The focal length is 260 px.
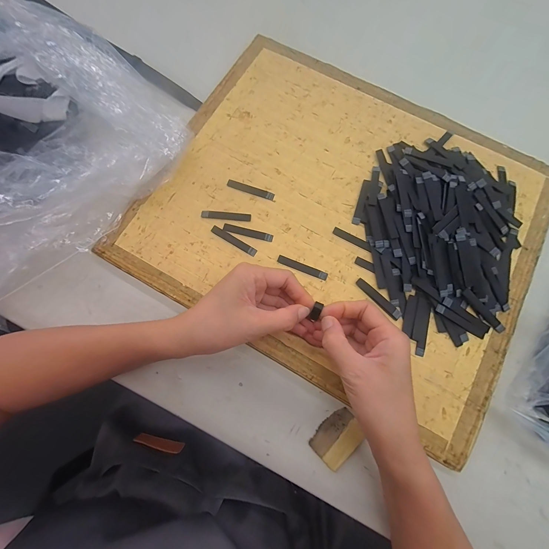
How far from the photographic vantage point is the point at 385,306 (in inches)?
11.78

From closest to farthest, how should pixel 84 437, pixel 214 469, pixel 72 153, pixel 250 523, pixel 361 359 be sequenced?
pixel 361 359, pixel 72 153, pixel 250 523, pixel 214 469, pixel 84 437

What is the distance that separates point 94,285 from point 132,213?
9.8cm

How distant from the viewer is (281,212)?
325mm

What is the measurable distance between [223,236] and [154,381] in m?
0.18

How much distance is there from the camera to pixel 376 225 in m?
0.32

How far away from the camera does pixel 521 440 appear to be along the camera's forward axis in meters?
0.27

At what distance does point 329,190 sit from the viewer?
33.3 centimetres

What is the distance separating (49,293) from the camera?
1.001 ft

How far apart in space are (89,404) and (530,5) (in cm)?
93.8

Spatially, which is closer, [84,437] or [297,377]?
[297,377]

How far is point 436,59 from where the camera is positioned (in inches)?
18.10

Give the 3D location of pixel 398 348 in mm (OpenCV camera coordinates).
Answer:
(104, 62, 221)

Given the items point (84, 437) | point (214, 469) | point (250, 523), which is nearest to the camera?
point (250, 523)

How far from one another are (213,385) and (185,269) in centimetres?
13.4

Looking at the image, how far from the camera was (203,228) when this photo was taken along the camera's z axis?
0.32 m

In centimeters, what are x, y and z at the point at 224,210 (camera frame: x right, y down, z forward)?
(-6.2, -8.0, 32.6)

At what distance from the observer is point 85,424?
421 mm

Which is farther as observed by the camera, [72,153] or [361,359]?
[72,153]

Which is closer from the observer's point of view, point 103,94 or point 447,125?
point 103,94

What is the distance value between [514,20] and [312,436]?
0.68 meters

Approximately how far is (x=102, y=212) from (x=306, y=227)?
24.0 cm

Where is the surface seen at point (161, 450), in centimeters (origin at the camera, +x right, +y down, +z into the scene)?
(-14.8, 23.3, 34.8)
